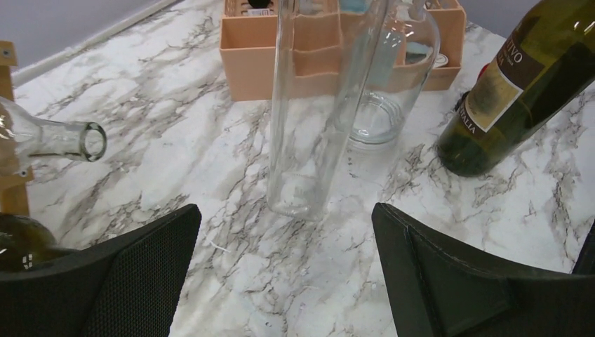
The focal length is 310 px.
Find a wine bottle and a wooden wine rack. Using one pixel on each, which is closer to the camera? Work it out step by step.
Wine bottle: pixel (539, 71), depth ≈ 24.4 cm
Wooden wine rack: pixel (13, 187), depth ≈ 27.4 cm
Compare the depths: 24.4 < 27.4
Closer: wine bottle
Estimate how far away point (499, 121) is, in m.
0.295
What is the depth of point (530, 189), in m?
0.376
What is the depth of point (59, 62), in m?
0.472
